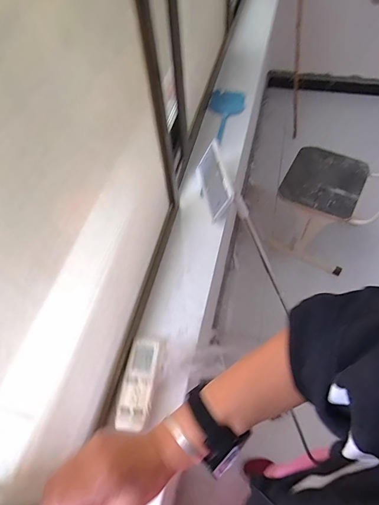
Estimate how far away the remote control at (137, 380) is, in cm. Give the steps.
Edges: (144, 338), (129, 431)
Actual size across the line of sight ≈ 15.9 cm
Apparent size = √((144 − 129)² + (431 − 338)²) = 94 px
Focal length ≈ 340 px
Distance = focal length × actual size / apparent size = 340 × 15.9 / 94 = 57.5 cm
